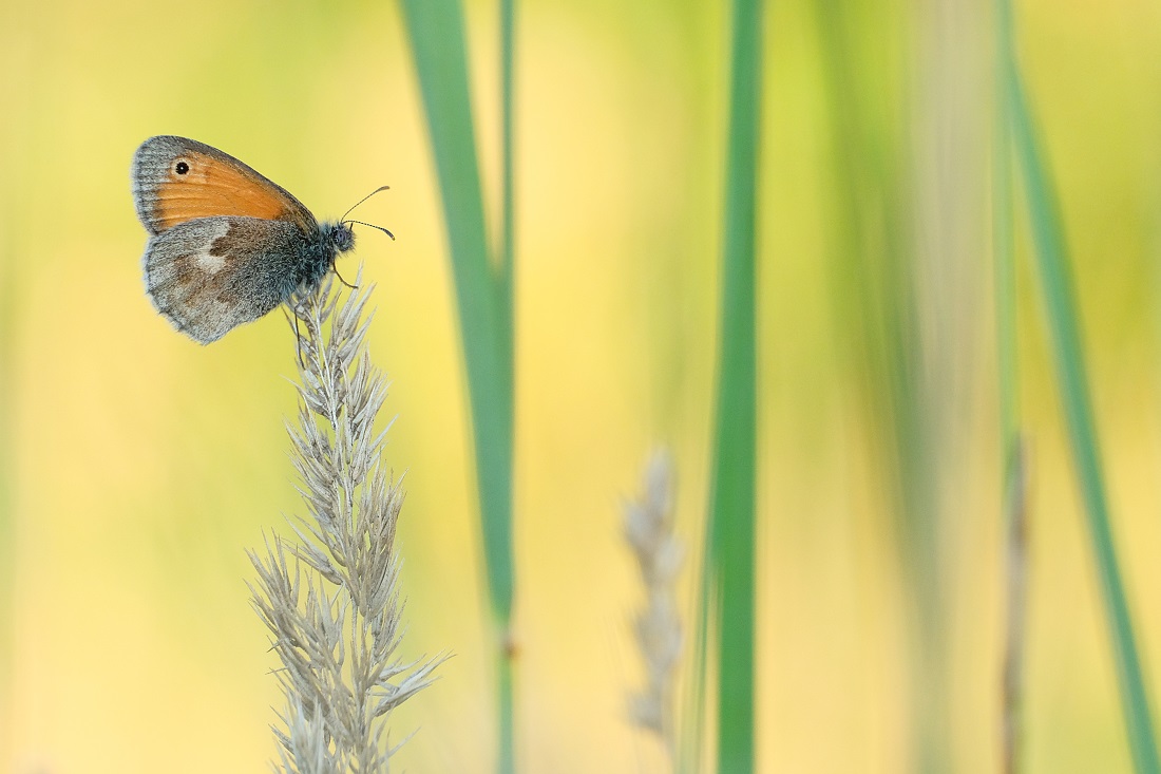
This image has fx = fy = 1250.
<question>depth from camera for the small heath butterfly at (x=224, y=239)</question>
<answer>4.5 inches.</answer>
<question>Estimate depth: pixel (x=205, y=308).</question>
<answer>4.3 inches.</answer>
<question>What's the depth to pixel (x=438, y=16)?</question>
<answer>3.1 inches.</answer>
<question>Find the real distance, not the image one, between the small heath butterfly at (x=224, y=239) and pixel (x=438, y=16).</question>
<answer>1.8 inches.</answer>
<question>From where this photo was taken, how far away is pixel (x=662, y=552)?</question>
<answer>3.0 inches.</answer>
